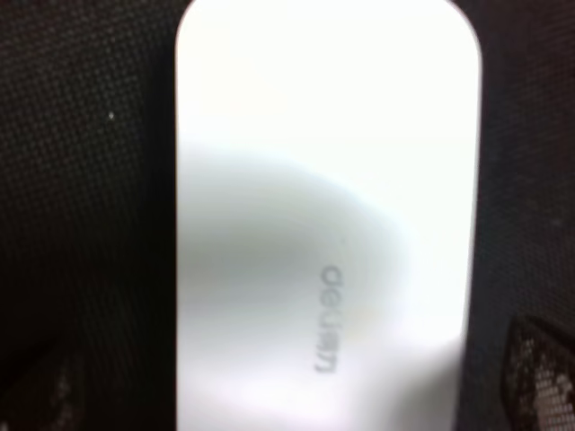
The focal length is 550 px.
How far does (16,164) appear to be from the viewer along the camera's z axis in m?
0.127

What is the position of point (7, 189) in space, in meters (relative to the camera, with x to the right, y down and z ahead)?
(-0.065, -0.006, 0.127)

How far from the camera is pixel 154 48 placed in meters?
0.125

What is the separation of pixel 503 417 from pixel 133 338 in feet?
0.340

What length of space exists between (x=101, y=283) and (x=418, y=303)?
75 mm

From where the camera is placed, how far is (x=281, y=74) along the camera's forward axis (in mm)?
104

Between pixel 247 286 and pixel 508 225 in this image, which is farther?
pixel 508 225

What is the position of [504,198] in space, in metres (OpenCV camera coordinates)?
(0.056, -0.005, 0.143)

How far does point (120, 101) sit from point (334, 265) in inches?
2.45

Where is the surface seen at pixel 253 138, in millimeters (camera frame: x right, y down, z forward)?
(-7, -15, 105)

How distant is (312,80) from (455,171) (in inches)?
1.32

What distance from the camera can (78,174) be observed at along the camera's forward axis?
5.06 inches

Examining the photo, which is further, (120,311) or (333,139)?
(120,311)

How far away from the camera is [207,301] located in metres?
0.108

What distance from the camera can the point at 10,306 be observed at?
0.132 meters

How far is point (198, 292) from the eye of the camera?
0.108 m

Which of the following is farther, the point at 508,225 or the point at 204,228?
the point at 508,225

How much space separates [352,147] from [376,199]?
11 mm

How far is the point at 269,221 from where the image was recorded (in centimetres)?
10.7

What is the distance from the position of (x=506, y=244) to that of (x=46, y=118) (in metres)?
0.118

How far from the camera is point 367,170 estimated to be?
10.7 centimetres
